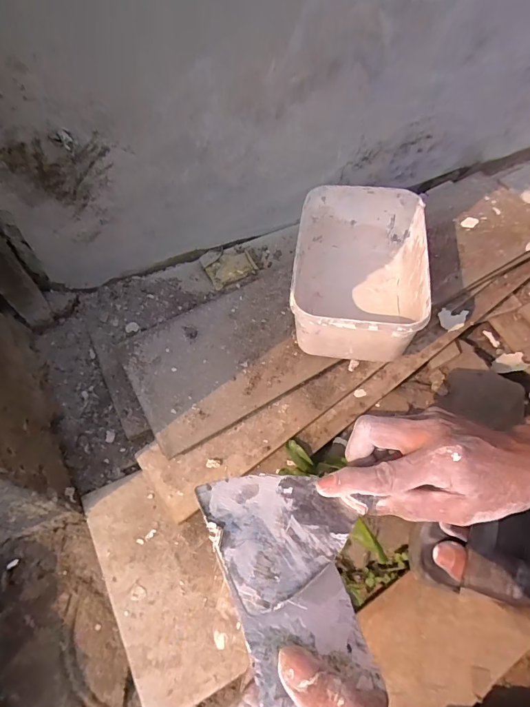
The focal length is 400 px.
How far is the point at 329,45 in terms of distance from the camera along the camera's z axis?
0.418 metres

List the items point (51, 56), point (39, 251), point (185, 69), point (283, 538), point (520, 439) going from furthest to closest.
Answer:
point (39, 251) > point (185, 69) > point (51, 56) > point (520, 439) > point (283, 538)

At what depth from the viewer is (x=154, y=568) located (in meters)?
0.428

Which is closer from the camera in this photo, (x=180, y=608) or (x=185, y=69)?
(x=185, y=69)

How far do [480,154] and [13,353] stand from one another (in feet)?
2.378

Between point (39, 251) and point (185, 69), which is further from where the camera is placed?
point (39, 251)

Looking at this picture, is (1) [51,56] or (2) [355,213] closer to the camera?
(1) [51,56]

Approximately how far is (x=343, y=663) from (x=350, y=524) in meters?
0.074

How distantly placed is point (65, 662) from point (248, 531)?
295 millimetres

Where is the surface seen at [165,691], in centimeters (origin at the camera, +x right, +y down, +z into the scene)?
(-9.5, 32.3, 38.5)

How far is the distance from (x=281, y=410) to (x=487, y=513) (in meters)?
0.230

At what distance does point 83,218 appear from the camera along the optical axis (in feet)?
1.492

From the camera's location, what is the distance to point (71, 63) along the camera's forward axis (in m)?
0.342

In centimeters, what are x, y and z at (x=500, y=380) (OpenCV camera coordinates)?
(29.6, 3.3, 50.6)

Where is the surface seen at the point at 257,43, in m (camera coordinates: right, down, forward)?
(-0.008, -0.298, 0.386)

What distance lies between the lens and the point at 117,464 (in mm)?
475

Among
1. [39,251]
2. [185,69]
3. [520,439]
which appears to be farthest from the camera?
[39,251]

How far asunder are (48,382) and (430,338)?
481 millimetres

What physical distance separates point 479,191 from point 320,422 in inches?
16.48

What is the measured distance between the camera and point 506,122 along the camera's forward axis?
0.599 metres

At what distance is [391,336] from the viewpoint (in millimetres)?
388

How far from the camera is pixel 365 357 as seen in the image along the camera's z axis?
441 millimetres

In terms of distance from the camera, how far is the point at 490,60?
1.656 feet
